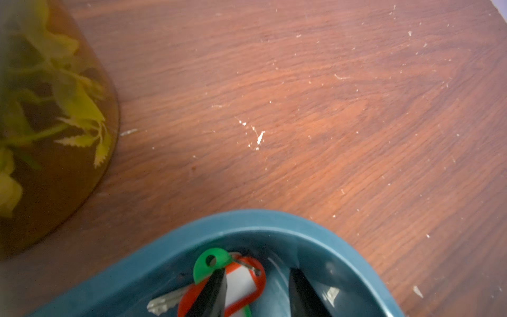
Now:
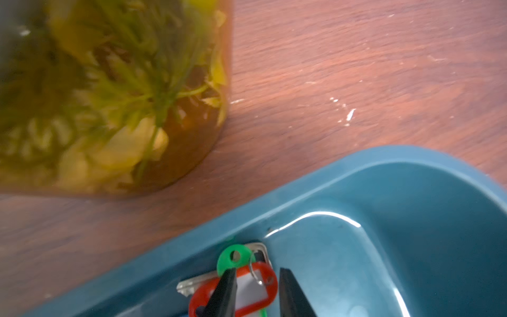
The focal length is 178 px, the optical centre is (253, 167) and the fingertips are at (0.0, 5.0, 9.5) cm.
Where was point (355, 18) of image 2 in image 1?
[264, 38]
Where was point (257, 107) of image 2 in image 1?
[154, 138]
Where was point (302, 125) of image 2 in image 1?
[208, 153]
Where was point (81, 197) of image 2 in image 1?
out of view
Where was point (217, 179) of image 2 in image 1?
[102, 228]
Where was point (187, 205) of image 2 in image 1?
[59, 266]
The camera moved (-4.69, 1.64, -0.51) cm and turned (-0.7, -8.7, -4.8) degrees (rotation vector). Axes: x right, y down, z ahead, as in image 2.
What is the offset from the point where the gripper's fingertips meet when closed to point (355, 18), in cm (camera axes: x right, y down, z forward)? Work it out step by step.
Match in image 1: (264, 38)
Lens distortion: small
With the camera's turn undone = (264, 38) rotated by (0.7, 8.7, 4.8) degrees = (303, 34)
Shift in x = 303 - 355 = -52 px
Pixels from centre = 303 - 253 = 50 px
Depth = (focal length · move right - pixels from centre · move ahead) / shift = (178 · (-4.69) - 50 · (-0.51)) / (-52) = (-834.82 - (-25.5)) / (-52) = -809.32 / (-52) = 15.6 cm
Right of the camera ≈ 9.0 cm
Down from the camera ≈ -12.3 cm
From the fingertips = (right, down, depth) - fingertips = (9.0, -12.3, 15.6) - (0.0, 5.0, 9.5) = (9.0, -17.3, 6.1) cm
Would the fingertips close on that exact spot? no
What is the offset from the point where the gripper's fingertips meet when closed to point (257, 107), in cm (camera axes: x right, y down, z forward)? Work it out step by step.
Match in image 1: (154, 138)
Lens distortion: small
With the camera's turn undone = (154, 138) rotated by (0.7, 8.7, 4.8) degrees = (189, 131)
Shift in x = 189 - 257 = -68 px
Pixels from centre = 189 - 253 = -64 px
Depth = (focal length · move right - pixels from centre · move ahead) / shift = (178 · (-4.69) - (-64) · (-0.51)) / (-68) = (-834.82 - 32.64) / (-68) = -867.46 / (-68) = 12.8 cm
Right of the camera ≈ 0.3 cm
Down from the camera ≈ -4.0 cm
From the fingertips = (right, down, depth) - fingertips = (0.3, -4.0, 12.8) - (0.0, 5.0, 9.5) = (0.3, -9.0, 3.3) cm
Would the fingertips close on that exact spot? no
